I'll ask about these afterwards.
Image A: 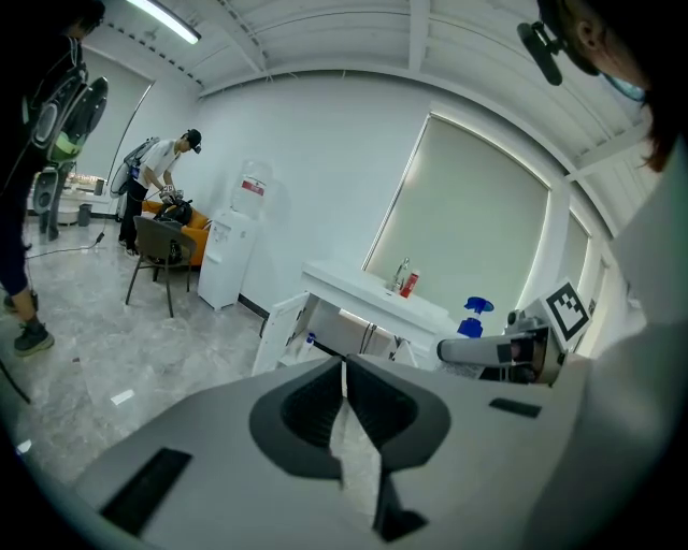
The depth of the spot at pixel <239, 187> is 109 cm.
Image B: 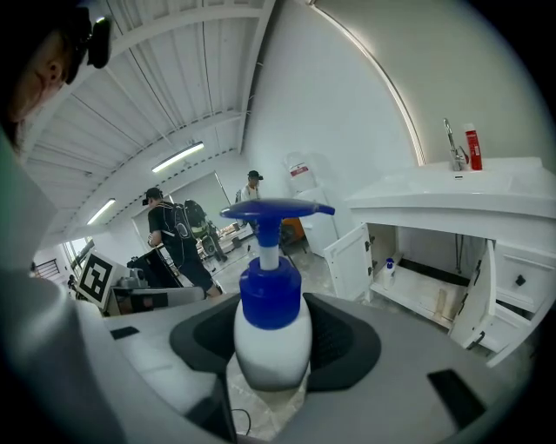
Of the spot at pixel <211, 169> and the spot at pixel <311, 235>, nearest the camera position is the spot at pixel <311, 235>.
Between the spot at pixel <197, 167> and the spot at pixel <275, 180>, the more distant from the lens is the spot at pixel <197, 167>.
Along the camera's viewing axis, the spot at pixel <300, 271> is 157 cm out.
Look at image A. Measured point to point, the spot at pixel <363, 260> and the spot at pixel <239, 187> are 119 cm apart.
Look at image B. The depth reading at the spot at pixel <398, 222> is 45 cm.
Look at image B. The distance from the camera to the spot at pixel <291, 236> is 171 cm.
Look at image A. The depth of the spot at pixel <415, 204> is 130 cm.
